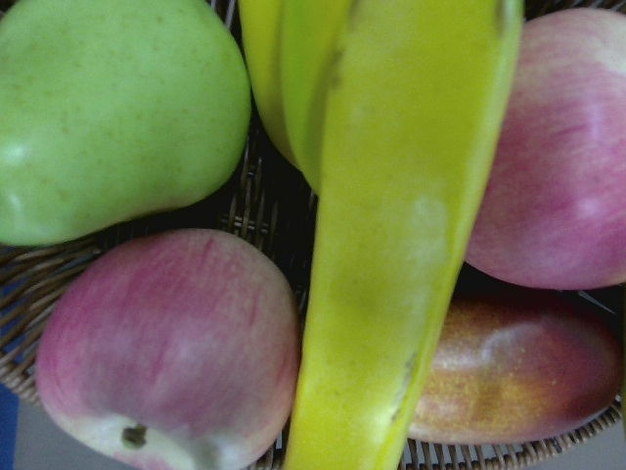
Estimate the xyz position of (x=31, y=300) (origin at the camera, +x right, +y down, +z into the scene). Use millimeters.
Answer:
(-104, 25, 167)

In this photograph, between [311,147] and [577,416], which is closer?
[311,147]

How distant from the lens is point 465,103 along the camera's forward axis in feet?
0.272

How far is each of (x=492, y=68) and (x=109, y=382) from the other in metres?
0.117

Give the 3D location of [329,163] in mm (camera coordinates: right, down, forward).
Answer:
(3, -15, 95)

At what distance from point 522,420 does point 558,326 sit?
1.39 inches

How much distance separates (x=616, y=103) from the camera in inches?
4.23

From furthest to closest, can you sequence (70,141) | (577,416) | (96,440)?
1. (577,416)
2. (96,440)
3. (70,141)

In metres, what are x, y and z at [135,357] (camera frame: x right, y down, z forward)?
(-0.047, 0.033, 0.118)

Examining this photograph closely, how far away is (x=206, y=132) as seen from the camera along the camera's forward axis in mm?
119

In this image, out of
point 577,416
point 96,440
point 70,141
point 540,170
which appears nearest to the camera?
point 70,141

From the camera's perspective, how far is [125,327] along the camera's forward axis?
12.1 cm

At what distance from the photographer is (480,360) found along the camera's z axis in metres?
0.156

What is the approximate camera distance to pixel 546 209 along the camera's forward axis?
0.115 meters

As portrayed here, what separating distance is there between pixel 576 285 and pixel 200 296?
0.352ft

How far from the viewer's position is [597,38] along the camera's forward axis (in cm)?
11.2

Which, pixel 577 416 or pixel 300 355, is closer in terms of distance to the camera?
pixel 300 355

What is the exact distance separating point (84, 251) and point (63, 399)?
0.235ft

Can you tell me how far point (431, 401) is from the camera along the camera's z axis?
0.517 feet

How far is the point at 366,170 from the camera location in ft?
0.303

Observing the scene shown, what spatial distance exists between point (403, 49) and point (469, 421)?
0.132 meters

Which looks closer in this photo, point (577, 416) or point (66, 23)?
point (66, 23)

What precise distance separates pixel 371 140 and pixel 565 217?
0.059 meters
